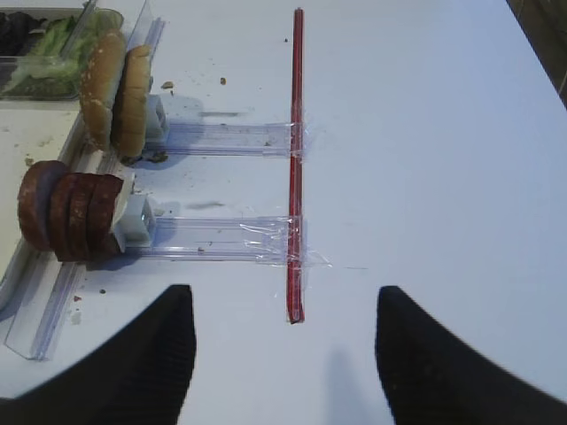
Does the spot at pixel 428,188 sit beyond the 800 mm mark from the camera? Format: JSON
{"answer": false}
Does the spot at pixel 117,57 lie beyond 480 mm of the camera? Format: JSON
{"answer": false}
delta depth the spot at pixel 203,17 vs the spot at pixel 78,402, in millimeters? Format: JSON
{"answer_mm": 462}
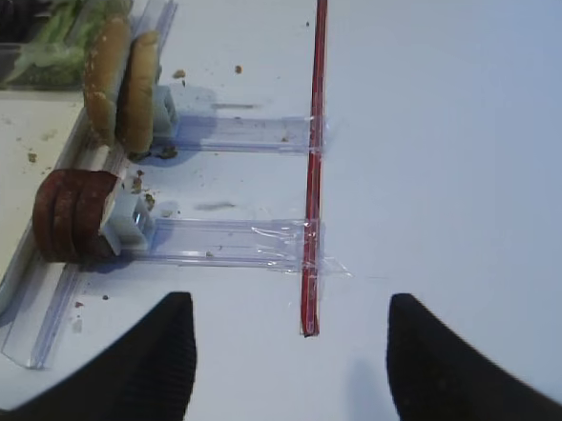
Does the spot at pixel 39,10 sit beyond the 230 mm mark from the camera? Format: JSON
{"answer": true}
Does the spot at pixel 422,26 lie beyond 800 mm of the camera? Format: JSON
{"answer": false}
